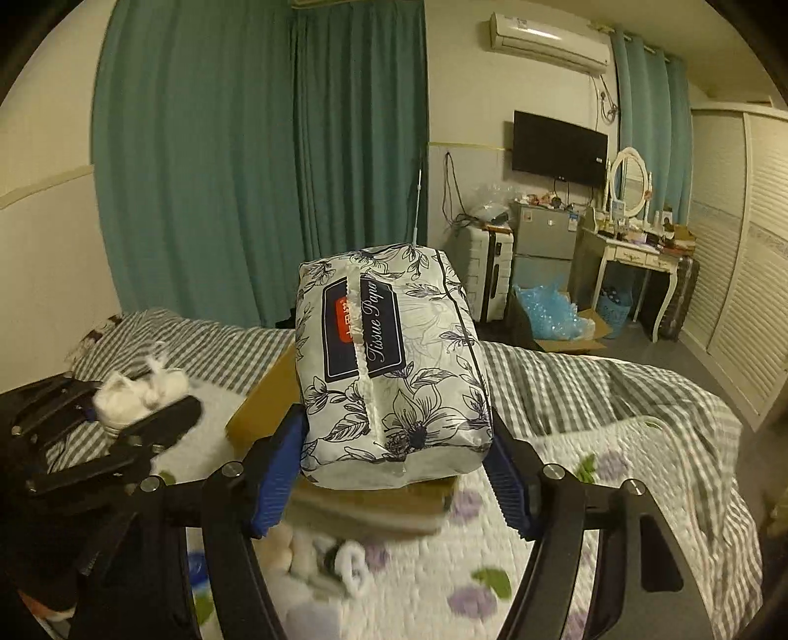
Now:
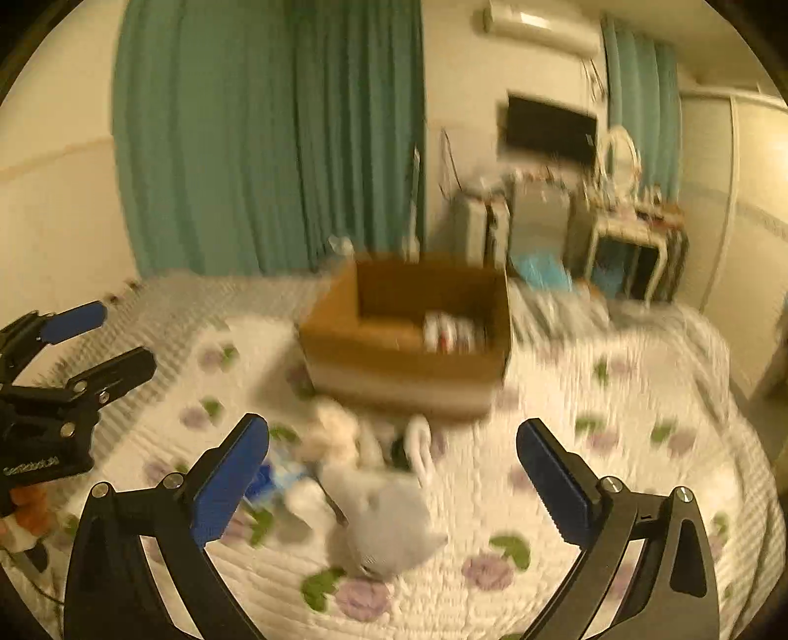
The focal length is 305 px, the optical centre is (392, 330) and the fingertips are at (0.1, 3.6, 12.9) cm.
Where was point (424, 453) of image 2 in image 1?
[358, 568]
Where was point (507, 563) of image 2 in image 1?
out of view
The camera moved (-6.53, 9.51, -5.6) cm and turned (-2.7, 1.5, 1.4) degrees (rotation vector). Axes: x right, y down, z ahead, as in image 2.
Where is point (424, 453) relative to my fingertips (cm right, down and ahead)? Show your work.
In image 1: (358, 568)
Lens distortion: too large to triangulate
Estimated depth ~ 28.7 cm
Right of the camera ~ 3.2 cm
Down from the camera ~ 12.3 cm
Offset = (right, down, depth) - fingertips = (3.2, 12.3, 28.7) - (0.1, 3.6, 12.9) = (3.1, 8.7, 15.8) cm
Is that point where the fingertips would close? no
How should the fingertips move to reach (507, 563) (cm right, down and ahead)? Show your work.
In image 1: out of view, so can't triangulate
Estimated depth ~ 19.7 cm
Right of the camera ~ 10.2 cm
Down from the camera ~ 20.7 cm
Offset = (right, down, depth) - fingertips = (10.2, 20.7, 19.7) - (0.1, 3.6, 12.9) = (10.1, 17.1, 6.8) cm
Is that point where the fingertips would close? no
